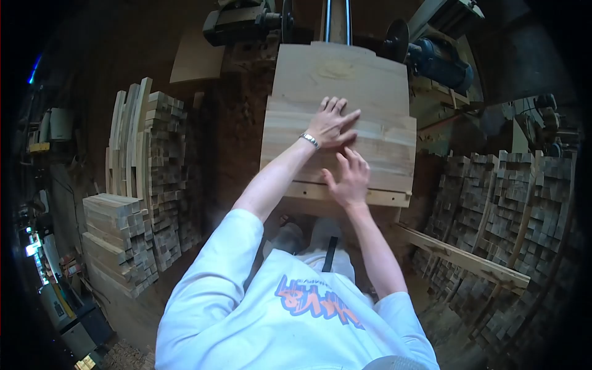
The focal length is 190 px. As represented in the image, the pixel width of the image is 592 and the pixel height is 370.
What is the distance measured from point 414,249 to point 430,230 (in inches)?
7.45

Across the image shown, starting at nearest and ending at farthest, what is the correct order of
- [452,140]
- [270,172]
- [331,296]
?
[331,296] → [270,172] → [452,140]

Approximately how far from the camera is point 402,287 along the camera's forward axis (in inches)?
12.79

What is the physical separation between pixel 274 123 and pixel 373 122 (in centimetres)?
27.6

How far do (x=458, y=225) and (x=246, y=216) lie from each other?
1186 mm

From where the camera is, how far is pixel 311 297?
0.859 ft

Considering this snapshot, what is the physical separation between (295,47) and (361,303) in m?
0.73

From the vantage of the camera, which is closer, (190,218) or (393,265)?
(393,265)

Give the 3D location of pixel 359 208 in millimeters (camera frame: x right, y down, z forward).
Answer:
(146, 53, 452)

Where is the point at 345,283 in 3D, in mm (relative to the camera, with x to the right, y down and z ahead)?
(103, 220, 385)

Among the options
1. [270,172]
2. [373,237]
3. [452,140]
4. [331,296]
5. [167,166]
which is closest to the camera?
[331,296]

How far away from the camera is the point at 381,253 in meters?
0.38

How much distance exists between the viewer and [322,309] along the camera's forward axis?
24.0cm

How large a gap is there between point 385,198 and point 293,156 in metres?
0.30

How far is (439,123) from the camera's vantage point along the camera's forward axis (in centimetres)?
123.4

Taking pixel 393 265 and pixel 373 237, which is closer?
pixel 393 265

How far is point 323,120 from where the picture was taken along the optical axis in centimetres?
45.6

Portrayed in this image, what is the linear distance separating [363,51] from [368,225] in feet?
1.88

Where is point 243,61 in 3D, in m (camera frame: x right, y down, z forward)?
(-0.316, -0.696, 0.844)

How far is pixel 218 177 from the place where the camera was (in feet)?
4.23

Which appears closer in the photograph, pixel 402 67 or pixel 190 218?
pixel 402 67

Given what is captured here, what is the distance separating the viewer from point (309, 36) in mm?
775

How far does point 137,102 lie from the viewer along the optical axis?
23.59 inches
